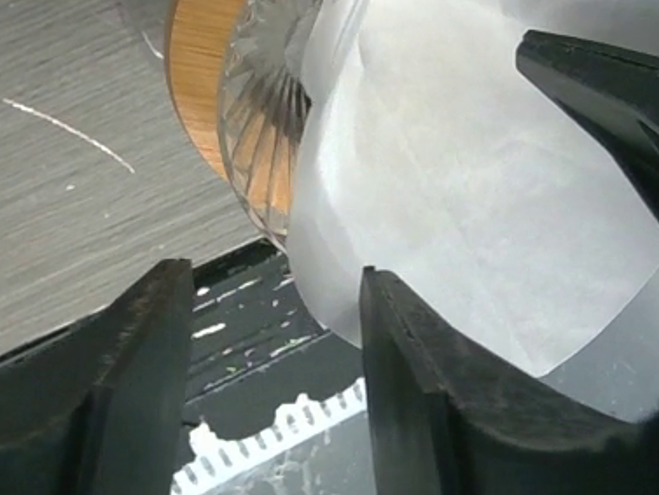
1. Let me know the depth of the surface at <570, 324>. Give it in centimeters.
It's about 18.4 cm away.
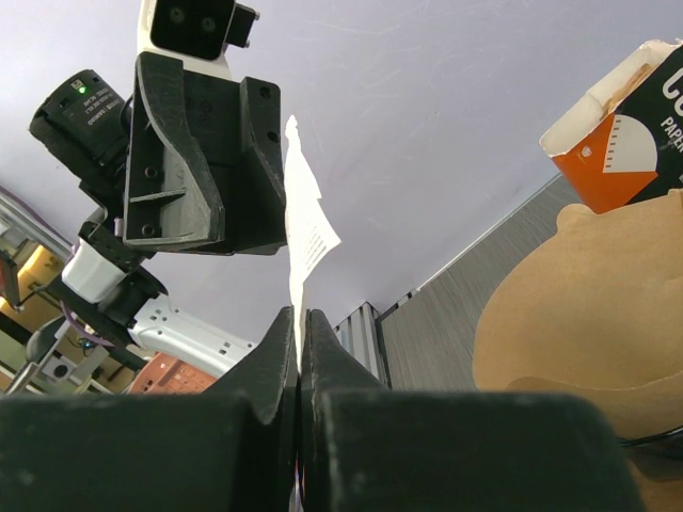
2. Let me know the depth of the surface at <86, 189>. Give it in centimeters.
It's about 33.3 cm away.
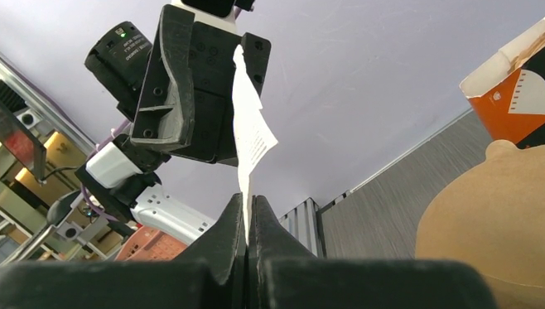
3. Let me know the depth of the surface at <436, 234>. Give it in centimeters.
It's about 21.9 cm away.
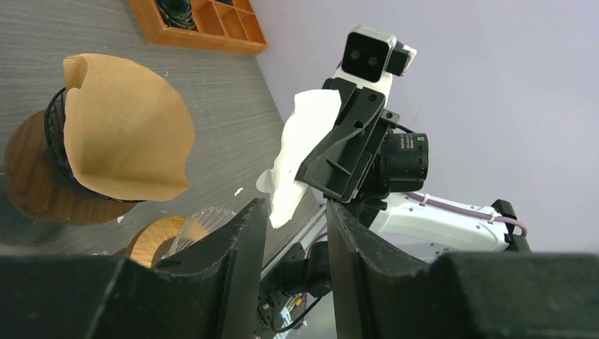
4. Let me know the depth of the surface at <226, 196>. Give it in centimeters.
It's about 56.6 cm away.
